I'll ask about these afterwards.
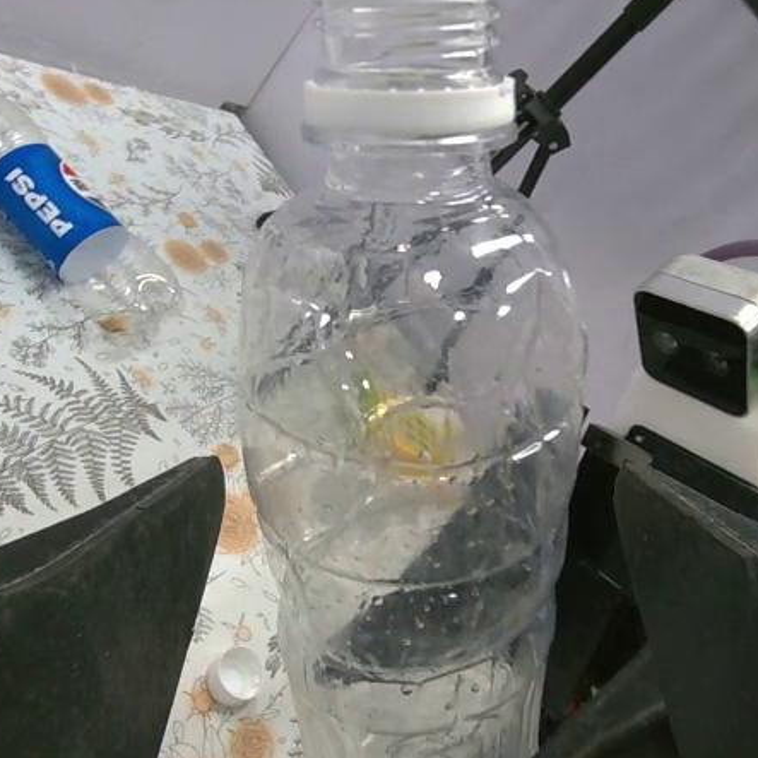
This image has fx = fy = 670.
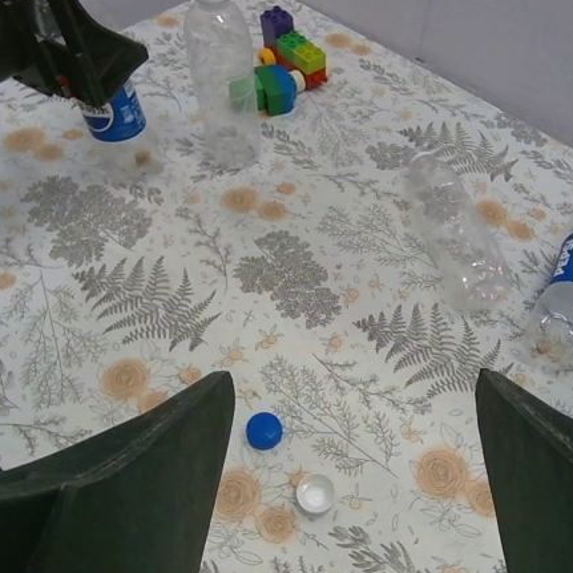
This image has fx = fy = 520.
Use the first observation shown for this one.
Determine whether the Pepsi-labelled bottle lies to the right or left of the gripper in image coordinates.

Left.

